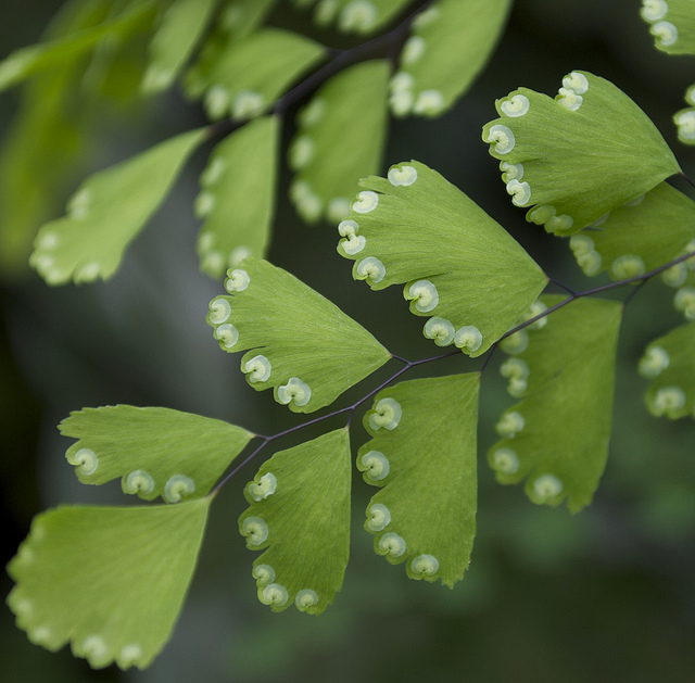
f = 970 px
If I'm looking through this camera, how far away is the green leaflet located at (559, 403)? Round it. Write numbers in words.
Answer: seven centimetres
